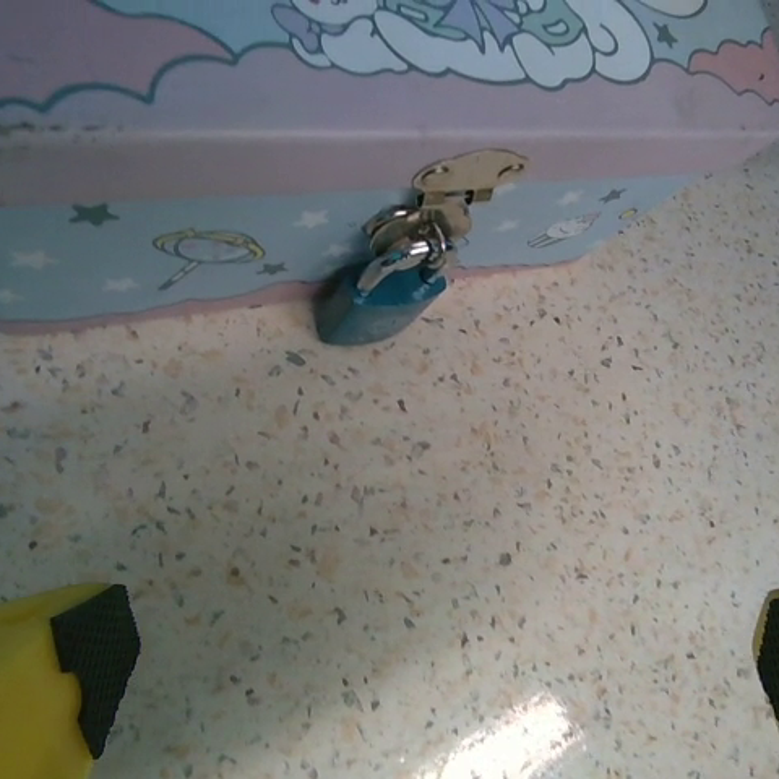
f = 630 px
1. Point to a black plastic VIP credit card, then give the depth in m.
no black plastic VIP credit card in this image
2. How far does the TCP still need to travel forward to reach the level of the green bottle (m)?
not visible
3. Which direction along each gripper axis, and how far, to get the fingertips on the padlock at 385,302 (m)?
0.013 left, 0.026 up, 0.066 forward
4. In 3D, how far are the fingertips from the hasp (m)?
0.073
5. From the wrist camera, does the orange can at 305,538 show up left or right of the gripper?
can't see any orange can
